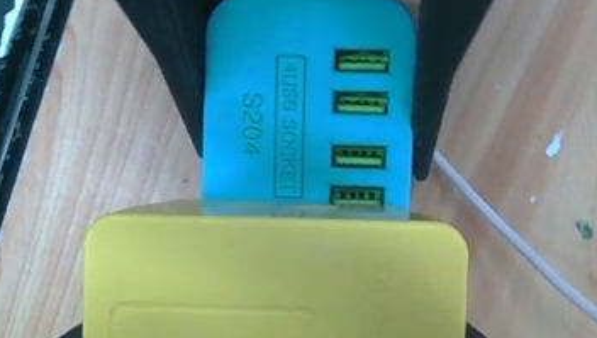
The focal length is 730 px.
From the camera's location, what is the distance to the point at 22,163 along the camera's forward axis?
0.21m

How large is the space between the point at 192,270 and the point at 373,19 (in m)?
0.08

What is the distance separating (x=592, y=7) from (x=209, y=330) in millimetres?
145

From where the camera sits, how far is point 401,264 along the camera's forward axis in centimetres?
10.9

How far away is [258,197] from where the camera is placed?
0.17 meters

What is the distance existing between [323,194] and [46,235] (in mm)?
88

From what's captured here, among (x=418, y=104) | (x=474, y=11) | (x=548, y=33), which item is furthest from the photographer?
(x=548, y=33)

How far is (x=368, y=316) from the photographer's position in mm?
109

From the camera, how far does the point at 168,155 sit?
0.20 metres

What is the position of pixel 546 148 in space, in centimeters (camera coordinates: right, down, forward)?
(6.9, -0.5, 20.1)

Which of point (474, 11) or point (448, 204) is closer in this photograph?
point (474, 11)

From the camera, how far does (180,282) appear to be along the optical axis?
4.30 inches

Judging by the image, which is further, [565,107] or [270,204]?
[565,107]

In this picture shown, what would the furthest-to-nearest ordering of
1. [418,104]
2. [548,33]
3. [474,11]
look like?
[548,33] → [418,104] → [474,11]

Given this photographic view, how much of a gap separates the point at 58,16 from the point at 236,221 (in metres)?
0.12

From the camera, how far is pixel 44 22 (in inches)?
8.07

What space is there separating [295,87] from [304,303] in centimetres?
7.0

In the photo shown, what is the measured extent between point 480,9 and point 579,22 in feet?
0.25

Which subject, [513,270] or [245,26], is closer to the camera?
[245,26]

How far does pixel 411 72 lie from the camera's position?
166 mm

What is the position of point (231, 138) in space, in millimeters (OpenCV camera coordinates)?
(-15, -7, 170)

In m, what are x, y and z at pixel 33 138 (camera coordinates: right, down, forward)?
(-0.074, -0.008, 0.206)

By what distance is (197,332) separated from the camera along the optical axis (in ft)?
0.36
